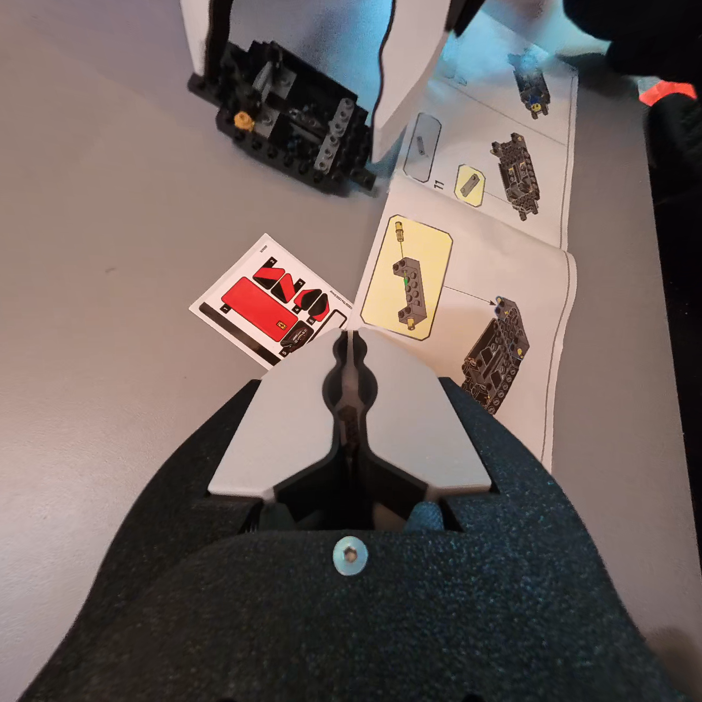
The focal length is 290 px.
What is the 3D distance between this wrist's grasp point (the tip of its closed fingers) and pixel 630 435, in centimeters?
18.4

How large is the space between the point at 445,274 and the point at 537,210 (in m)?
0.094

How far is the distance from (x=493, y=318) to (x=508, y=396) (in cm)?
4.5

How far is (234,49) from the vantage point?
140 mm

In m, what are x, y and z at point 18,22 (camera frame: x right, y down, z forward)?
(-0.158, -0.156, 0.140)

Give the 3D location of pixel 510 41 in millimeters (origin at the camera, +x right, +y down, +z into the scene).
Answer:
(128, -248, 236)

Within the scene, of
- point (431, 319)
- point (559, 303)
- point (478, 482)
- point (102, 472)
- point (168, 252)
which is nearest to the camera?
point (478, 482)

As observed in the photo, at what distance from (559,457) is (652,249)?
7.44 inches

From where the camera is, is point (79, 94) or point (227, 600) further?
point (79, 94)

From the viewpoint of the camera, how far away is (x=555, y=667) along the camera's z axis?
0.126 ft

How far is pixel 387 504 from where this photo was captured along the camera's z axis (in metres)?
0.074

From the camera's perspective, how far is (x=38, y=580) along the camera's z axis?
3.93 inches

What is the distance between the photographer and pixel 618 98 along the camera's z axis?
0.259m

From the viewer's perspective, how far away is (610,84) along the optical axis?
26.1 centimetres

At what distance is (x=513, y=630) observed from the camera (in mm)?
42

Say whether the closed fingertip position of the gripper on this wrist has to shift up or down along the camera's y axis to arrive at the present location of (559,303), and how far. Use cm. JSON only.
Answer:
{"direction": "up", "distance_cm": 2.2}

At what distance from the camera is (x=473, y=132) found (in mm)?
201

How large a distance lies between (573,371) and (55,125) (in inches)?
11.63

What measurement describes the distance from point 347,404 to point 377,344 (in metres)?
0.041

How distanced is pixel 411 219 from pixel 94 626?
0.190 m

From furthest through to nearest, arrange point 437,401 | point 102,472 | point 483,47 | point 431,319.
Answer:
point 483,47, point 431,319, point 102,472, point 437,401

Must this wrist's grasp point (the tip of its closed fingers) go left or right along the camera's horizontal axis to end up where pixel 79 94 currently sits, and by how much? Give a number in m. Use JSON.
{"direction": "left", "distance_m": 0.129}

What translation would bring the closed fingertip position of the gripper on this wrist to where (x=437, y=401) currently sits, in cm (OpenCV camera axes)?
(2.5, 2.3, -5.8)

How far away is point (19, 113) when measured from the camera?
131 mm

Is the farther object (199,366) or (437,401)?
(199,366)

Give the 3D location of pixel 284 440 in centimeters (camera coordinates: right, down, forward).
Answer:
(-1.7, 2.3, 7.5)

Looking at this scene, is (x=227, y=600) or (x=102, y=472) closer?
(x=227, y=600)
